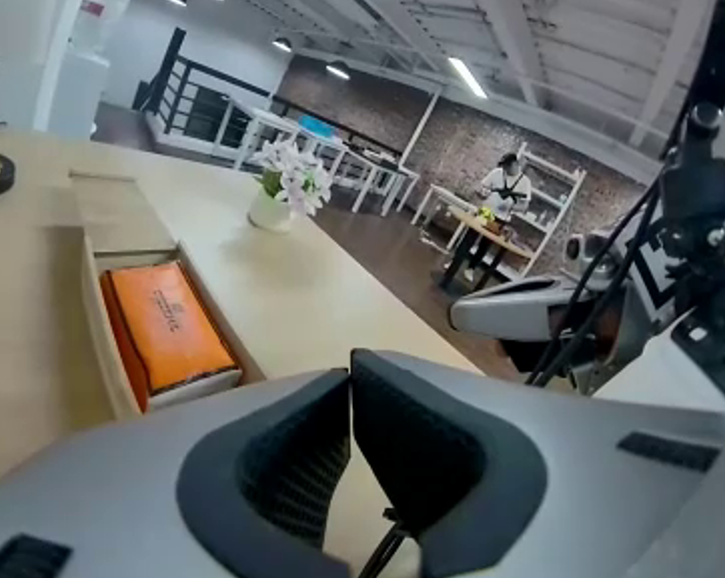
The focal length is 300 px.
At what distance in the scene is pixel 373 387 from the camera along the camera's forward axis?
103 millimetres

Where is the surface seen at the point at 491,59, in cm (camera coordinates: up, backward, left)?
(285.9, -298.1, -174.1)

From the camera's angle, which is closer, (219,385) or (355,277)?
(219,385)

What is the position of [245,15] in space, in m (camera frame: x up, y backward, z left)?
(4.614, -3.580, 2.057)

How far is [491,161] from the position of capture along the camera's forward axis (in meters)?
4.017

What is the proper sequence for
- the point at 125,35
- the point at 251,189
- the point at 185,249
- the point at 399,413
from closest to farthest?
the point at 399,413 < the point at 185,249 < the point at 251,189 < the point at 125,35

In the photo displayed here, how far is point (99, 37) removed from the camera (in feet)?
2.698

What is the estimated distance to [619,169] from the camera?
3257 millimetres

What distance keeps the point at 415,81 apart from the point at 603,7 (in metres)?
3.271

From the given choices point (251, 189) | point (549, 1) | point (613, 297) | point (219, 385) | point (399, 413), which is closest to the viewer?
point (399, 413)

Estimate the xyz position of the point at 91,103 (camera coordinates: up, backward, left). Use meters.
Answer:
(0.847, -0.995, 1.388)

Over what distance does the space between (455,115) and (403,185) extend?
142.7 cm

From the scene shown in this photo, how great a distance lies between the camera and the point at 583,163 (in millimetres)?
3452

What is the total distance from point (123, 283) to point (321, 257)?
474mm

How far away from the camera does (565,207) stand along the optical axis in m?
3.606

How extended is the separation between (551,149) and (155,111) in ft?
17.805

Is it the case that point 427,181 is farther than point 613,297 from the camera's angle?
Yes

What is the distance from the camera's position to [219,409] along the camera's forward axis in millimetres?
80

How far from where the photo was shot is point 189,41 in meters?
3.437

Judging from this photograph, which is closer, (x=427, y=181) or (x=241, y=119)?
(x=241, y=119)

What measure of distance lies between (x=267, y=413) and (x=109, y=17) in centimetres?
187.8

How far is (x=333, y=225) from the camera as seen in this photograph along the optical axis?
3124 millimetres

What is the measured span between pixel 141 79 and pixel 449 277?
18.011 feet
